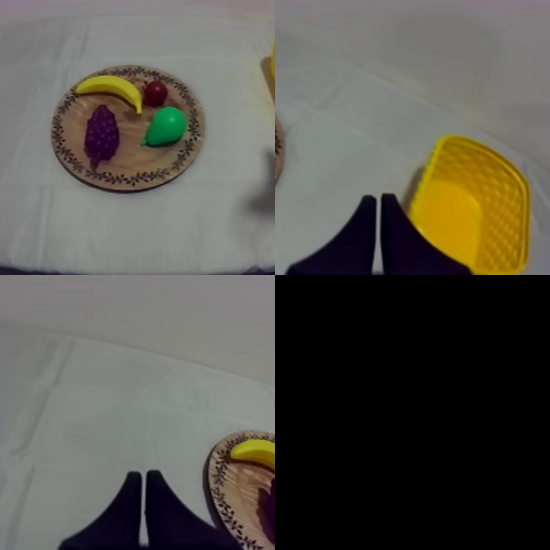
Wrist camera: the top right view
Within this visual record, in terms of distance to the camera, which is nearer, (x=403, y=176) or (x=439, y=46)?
(x=403, y=176)

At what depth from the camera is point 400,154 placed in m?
0.460

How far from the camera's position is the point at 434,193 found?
1.360 ft

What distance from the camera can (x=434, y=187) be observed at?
421 millimetres

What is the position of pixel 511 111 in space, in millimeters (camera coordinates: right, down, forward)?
(208, -54, 570)

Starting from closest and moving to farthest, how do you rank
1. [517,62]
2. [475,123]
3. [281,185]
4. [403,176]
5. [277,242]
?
1. [277,242]
2. [281,185]
3. [403,176]
4. [517,62]
5. [475,123]

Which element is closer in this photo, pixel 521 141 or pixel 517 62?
pixel 517 62

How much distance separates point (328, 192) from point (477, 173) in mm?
218

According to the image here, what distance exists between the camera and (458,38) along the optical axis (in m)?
0.511

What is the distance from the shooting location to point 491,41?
495 mm

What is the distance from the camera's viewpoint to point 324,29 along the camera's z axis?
22.30 inches

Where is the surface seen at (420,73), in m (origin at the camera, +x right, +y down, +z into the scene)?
(0.017, -0.132, 0.579)

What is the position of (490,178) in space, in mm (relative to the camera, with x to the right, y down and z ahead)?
(119, 61, 414)

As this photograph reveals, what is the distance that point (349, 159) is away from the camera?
1.375ft

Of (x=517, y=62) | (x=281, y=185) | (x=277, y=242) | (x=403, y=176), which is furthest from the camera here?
(x=517, y=62)

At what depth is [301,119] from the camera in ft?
1.418

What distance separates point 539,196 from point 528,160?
9.8 cm

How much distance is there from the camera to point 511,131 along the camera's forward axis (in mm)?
585

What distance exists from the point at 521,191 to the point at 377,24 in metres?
0.408

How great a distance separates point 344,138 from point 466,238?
0.241 metres

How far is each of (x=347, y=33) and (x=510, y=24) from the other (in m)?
0.328

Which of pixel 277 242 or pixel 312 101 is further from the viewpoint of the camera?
pixel 312 101

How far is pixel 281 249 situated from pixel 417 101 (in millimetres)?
384
